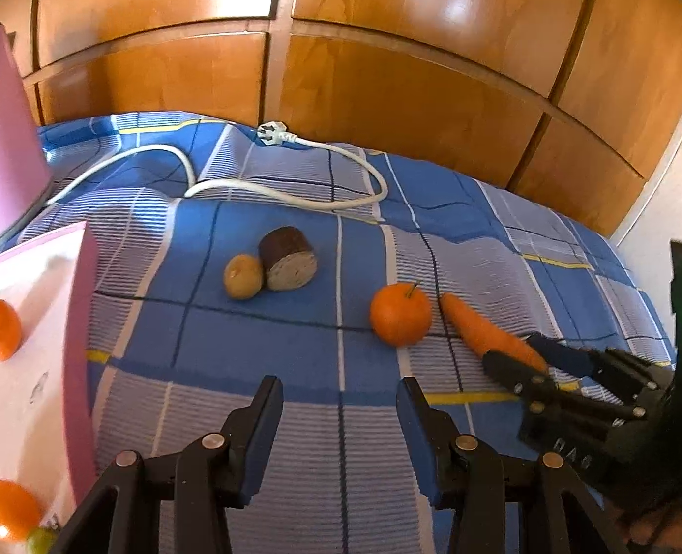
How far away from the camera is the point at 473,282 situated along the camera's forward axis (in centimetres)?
23.5

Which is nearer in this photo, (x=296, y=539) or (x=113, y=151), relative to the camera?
(x=296, y=539)

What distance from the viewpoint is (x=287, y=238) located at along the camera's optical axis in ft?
0.60

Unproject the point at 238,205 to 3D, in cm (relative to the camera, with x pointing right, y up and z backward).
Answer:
(-7.7, 5.5, -21.8)

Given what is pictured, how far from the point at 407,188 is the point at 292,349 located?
0.23 m

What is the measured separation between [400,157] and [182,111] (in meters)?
0.29

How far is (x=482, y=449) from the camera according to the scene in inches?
2.67

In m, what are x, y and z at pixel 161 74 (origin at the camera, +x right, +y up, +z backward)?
(-0.220, 0.259, -0.265)

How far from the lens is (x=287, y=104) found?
1.079ft

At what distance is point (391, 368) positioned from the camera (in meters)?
0.17

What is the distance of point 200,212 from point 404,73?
28.7 cm

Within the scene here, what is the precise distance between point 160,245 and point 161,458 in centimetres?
17.5

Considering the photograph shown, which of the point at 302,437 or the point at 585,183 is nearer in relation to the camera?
the point at 302,437

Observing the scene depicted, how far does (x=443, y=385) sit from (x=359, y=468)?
74 millimetres

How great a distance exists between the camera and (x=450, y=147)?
1.246 ft

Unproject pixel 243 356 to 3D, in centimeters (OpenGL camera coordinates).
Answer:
(-5.4, -4.3, -15.7)

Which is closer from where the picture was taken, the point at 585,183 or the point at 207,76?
the point at 207,76

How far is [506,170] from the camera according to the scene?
0.41m

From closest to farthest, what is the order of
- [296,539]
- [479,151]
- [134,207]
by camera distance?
[296,539], [134,207], [479,151]

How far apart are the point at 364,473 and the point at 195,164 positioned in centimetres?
31.2

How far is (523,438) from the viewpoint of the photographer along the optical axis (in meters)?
0.10

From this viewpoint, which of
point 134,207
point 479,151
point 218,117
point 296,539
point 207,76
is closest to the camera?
point 296,539

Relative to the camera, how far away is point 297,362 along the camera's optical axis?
163mm
